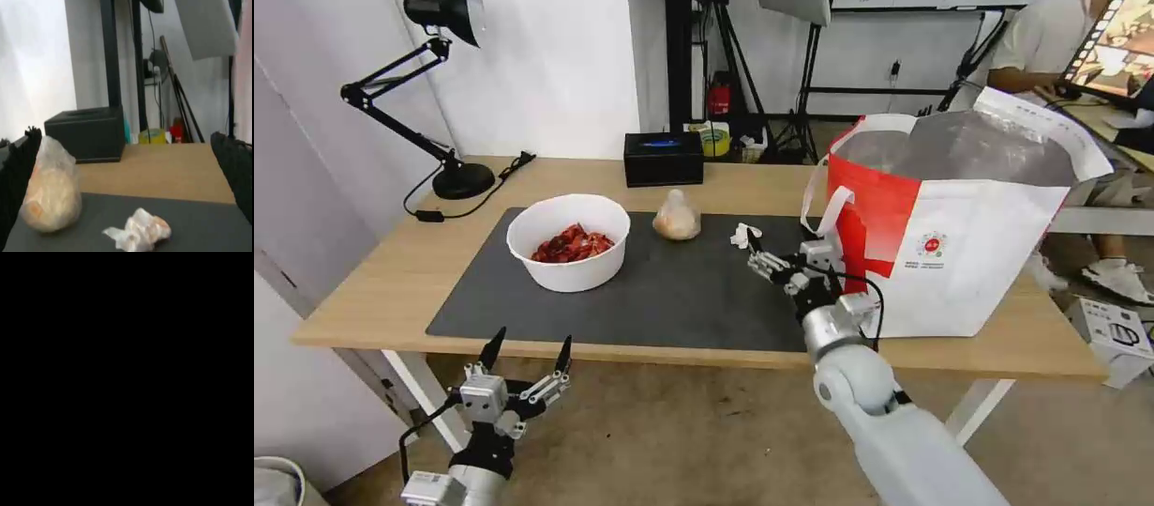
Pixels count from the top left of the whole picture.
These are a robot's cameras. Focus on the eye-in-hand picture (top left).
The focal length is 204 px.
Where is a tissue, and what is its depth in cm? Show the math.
Pixel: (138, 232)
Edge pixels: (115, 247), (161, 218)
Apparent size = √((161 - 115)² + (247 - 218)²) = 54 px
Real size ≈ 7.3 cm
Distance = focal length × real size / apparent size = 204 × 7.3 / 54 = 27.6 cm
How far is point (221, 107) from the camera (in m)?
2.493
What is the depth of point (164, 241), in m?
0.274
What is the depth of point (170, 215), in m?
0.317
